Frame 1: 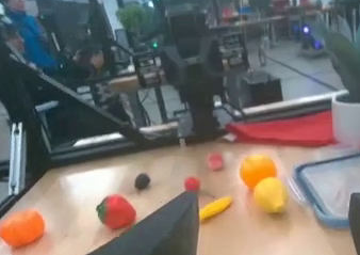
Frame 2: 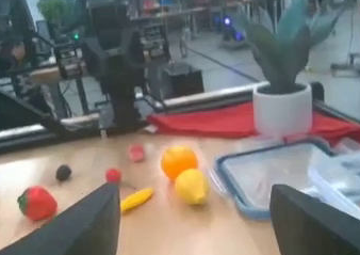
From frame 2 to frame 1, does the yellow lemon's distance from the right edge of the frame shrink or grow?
shrink
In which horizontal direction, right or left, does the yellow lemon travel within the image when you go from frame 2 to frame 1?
right
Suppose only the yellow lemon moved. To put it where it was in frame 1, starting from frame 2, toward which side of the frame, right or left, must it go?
right
